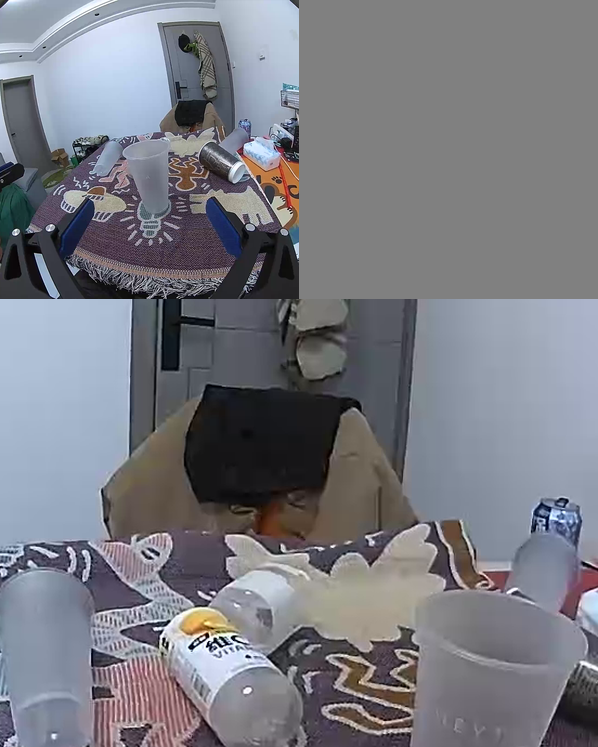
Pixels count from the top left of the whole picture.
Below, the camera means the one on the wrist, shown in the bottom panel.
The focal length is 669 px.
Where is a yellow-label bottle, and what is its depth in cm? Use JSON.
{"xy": [231, 679], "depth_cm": 44.7}
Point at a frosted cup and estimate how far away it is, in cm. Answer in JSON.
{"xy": [43, 679], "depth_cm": 44.6}
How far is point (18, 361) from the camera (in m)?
1.816
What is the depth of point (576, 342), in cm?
130.8
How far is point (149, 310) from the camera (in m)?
1.840
